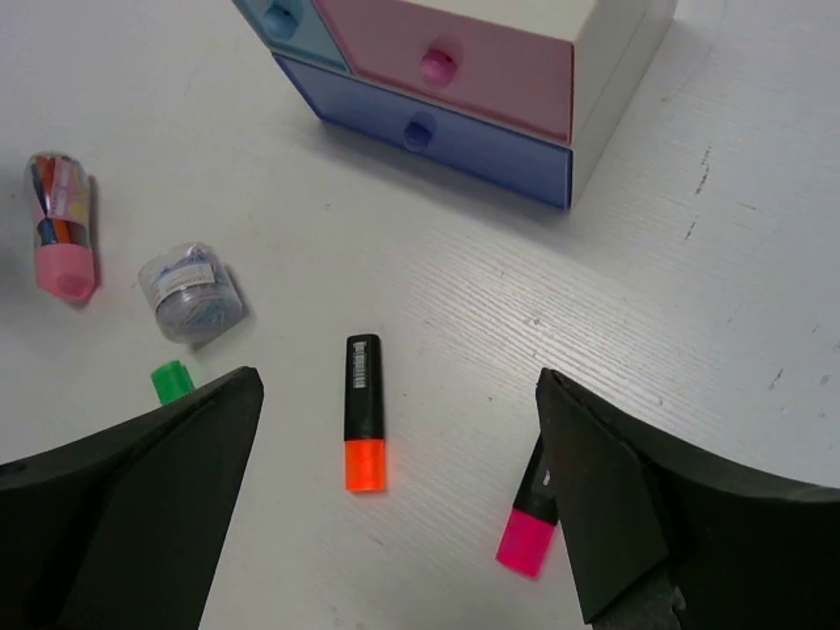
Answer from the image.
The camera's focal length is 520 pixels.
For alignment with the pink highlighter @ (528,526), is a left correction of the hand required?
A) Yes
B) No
B)
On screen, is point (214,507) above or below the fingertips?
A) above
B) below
B)
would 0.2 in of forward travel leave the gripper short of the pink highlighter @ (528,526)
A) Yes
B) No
A)
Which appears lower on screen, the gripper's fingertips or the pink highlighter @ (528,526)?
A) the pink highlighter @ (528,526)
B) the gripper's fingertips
A)
